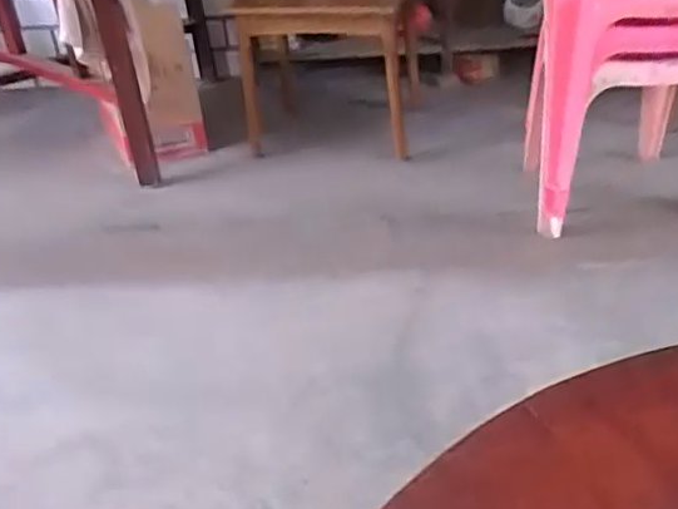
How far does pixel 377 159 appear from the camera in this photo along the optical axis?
6.922ft

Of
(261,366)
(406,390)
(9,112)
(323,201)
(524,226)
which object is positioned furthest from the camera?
(9,112)

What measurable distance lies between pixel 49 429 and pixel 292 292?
52.2cm

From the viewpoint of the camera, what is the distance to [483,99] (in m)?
2.224

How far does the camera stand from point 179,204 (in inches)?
79.98

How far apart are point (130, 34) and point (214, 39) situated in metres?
0.759

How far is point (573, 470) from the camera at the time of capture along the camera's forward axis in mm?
463

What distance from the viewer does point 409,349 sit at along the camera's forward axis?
1369 mm

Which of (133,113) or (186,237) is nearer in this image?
(186,237)

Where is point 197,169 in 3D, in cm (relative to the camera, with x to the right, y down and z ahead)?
(-37.6, -22.1, 213.3)

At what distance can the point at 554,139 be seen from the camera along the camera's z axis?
170.5 cm

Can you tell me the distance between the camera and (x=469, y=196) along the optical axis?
6.610ft

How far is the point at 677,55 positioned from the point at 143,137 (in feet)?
4.303

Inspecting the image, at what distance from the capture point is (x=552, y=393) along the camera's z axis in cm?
53.4

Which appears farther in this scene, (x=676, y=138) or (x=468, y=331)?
(x=676, y=138)

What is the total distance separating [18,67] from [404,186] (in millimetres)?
1096

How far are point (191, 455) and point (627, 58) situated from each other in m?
1.070

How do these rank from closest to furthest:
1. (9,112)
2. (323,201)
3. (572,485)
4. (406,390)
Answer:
(572,485)
(406,390)
(323,201)
(9,112)

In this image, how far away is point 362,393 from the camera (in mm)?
1296

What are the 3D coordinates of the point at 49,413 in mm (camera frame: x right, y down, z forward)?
(-505, 280, 1360)

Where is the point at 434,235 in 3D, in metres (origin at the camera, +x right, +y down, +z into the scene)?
(0.223, -0.042, 1.792)

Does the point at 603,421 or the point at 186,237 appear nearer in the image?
the point at 603,421

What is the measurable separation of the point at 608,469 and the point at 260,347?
103.2cm
